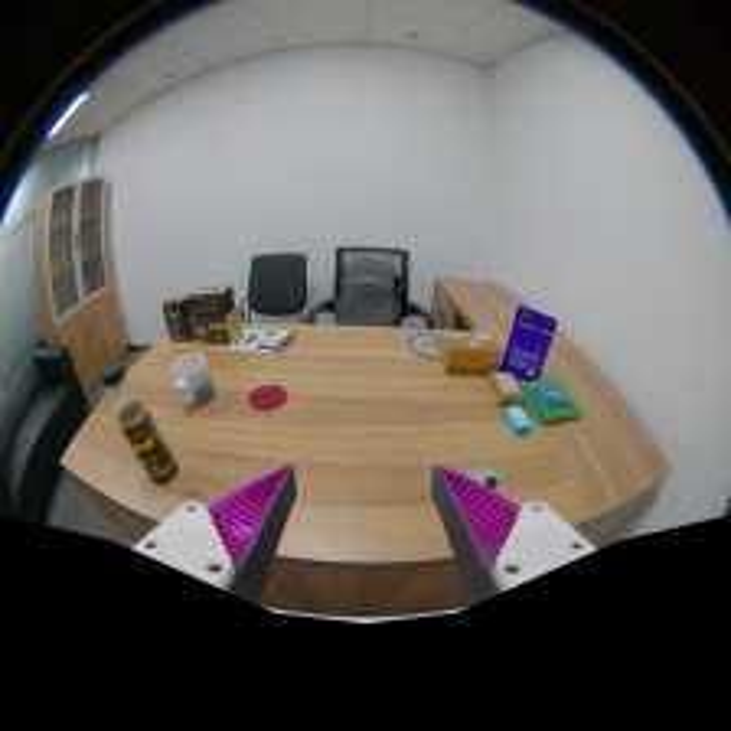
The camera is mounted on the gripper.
Where in the image can you see a white cup?
(194, 383)

depth of the dark bottle
No need to be exact.
0.33 m

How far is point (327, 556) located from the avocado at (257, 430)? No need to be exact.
No avocado in this image

